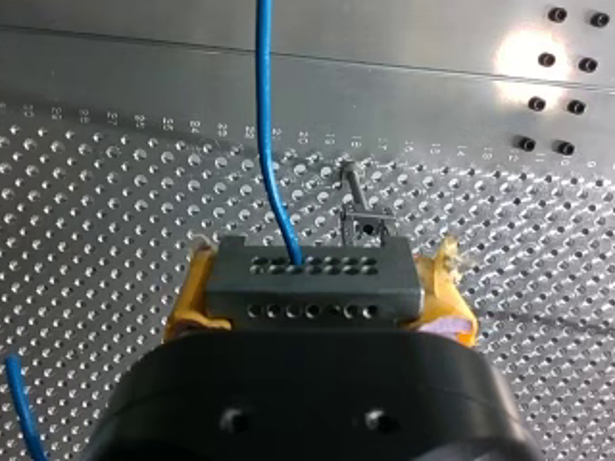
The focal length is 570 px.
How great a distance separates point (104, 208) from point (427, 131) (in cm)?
25.4

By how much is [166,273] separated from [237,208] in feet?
0.270

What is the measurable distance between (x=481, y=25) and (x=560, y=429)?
368 mm

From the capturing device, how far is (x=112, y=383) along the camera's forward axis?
1.655 feet

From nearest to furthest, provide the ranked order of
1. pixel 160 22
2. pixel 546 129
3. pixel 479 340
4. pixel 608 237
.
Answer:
pixel 160 22 → pixel 546 129 → pixel 608 237 → pixel 479 340

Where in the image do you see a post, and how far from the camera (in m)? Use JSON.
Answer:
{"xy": [358, 204], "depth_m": 0.370}

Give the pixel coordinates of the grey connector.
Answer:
[310,279]

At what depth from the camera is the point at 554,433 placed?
53.0 cm

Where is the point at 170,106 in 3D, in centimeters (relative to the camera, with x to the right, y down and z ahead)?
(-10.0, -9.0, 42.1)

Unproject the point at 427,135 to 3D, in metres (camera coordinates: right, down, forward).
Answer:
(0.090, -0.071, 0.430)

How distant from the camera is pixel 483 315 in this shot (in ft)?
1.593

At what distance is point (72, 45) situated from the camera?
405 mm

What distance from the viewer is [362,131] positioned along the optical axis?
16.87 inches

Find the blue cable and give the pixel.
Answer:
[266,116]

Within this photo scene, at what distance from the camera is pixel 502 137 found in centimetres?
43.1

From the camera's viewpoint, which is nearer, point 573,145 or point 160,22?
point 160,22

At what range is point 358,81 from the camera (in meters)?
0.415

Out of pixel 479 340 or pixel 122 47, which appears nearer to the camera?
pixel 122 47

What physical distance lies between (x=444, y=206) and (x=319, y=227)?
0.326 ft

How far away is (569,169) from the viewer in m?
0.441
